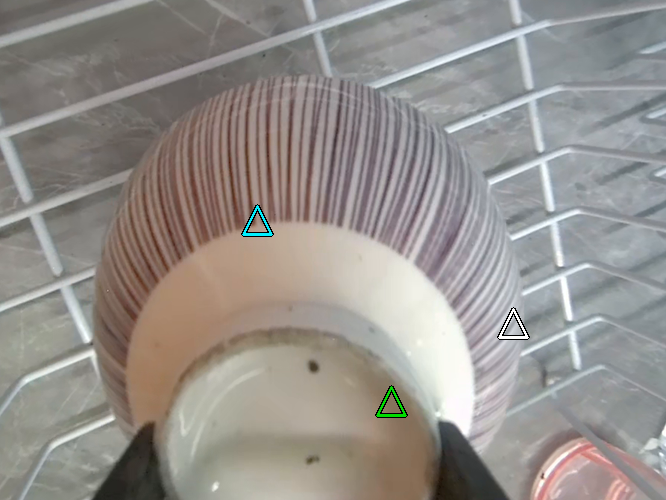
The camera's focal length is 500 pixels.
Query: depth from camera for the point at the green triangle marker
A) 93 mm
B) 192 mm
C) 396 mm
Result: A)
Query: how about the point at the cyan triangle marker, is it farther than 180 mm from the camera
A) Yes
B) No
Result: B)
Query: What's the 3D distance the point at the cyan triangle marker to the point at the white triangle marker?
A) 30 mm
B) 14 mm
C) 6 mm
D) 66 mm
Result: D)
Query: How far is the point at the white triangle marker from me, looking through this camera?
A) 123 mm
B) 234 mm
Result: A)
